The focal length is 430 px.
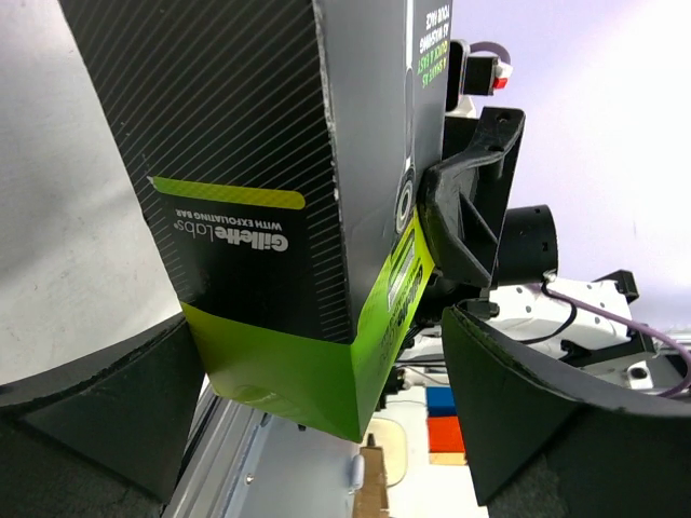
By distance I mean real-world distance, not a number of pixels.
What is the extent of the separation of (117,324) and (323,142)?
22.4 centimetres

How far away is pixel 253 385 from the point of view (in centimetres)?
12.6

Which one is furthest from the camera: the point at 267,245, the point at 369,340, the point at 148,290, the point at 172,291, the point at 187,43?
the point at 172,291

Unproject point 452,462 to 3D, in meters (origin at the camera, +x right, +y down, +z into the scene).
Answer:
(0.703, 1.273, 2.702)

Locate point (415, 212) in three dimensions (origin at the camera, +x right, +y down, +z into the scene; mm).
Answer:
(25, -18, 148)

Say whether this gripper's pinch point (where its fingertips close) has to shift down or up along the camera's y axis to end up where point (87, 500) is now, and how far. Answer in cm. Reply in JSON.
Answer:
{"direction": "down", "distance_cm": 2.6}

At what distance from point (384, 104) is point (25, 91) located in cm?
19.6

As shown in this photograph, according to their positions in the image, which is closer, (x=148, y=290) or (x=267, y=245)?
(x=267, y=245)

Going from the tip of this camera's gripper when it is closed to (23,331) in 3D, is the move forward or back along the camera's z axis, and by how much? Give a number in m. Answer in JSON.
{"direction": "forward", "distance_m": 0.039}

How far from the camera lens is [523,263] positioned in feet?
0.94

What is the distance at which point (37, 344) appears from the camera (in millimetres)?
195

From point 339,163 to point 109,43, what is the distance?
4.7 cm

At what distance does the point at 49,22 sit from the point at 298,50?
0.741ft

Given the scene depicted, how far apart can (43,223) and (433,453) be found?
292.9 centimetres

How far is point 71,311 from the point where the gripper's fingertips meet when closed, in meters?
0.15

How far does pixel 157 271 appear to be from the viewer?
290mm

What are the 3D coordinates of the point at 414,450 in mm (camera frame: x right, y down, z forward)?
(458, 1208, 2733)

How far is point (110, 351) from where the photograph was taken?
0.321 feet

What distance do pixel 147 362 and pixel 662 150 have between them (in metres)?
0.82

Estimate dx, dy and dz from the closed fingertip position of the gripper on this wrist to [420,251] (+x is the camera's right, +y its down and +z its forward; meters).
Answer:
(0.035, -0.022, 0.016)

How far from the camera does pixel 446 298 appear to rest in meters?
0.34

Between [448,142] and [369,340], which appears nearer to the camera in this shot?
[369,340]

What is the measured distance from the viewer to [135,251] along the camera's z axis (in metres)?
0.27

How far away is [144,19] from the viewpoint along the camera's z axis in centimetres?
7.2

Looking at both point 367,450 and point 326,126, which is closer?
point 326,126

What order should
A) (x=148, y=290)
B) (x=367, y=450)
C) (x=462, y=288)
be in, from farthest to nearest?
(x=367, y=450) → (x=462, y=288) → (x=148, y=290)

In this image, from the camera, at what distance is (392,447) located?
258.1 cm
